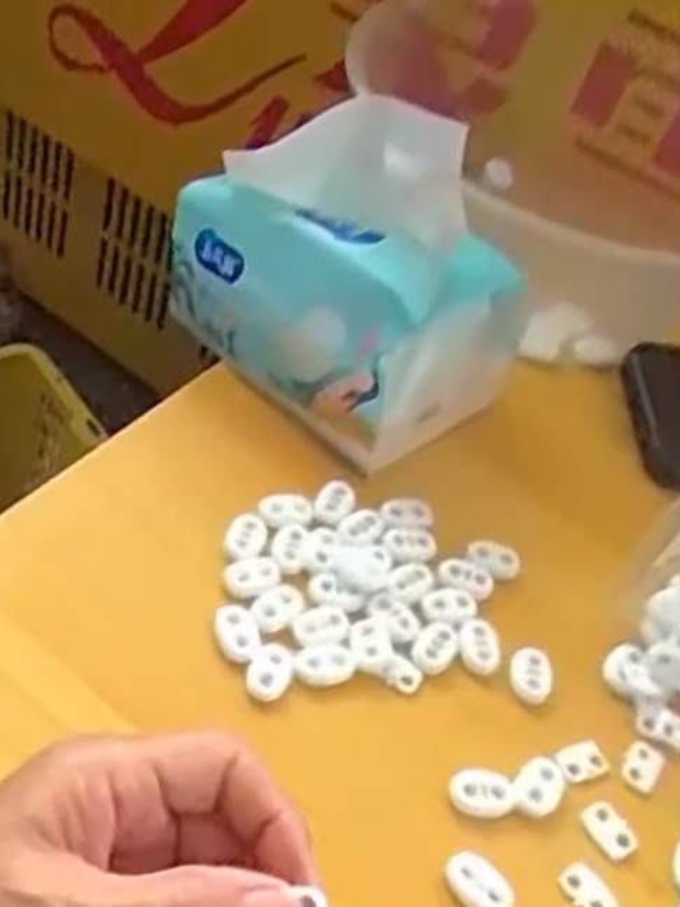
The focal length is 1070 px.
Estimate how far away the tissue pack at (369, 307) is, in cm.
46.8
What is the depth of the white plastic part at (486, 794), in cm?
37.3
